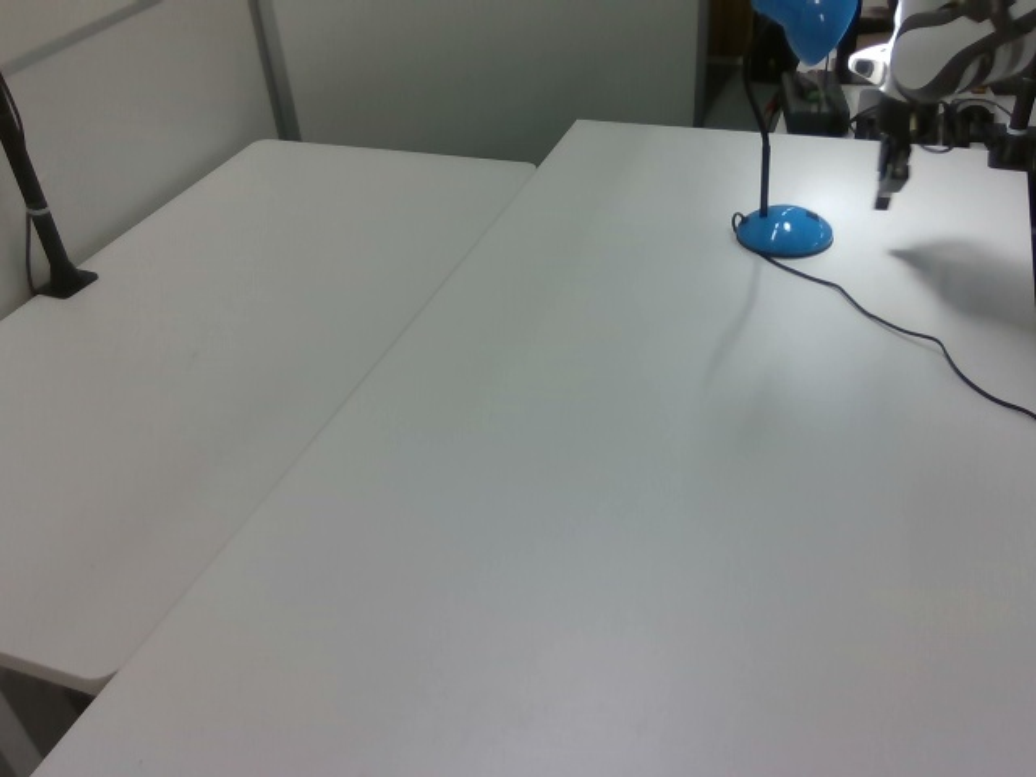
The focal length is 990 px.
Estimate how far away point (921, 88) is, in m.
1.125
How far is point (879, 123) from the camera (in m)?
1.316
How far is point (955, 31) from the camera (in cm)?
107.1
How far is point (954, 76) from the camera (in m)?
1.098
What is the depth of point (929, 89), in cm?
112.2
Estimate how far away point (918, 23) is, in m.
1.112
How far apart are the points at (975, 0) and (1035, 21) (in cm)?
7.1
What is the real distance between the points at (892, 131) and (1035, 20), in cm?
30.6
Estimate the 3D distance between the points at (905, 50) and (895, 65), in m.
0.021
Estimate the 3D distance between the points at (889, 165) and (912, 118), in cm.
7.7
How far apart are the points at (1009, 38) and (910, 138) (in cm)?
27.5
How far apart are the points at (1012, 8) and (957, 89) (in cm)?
12.4
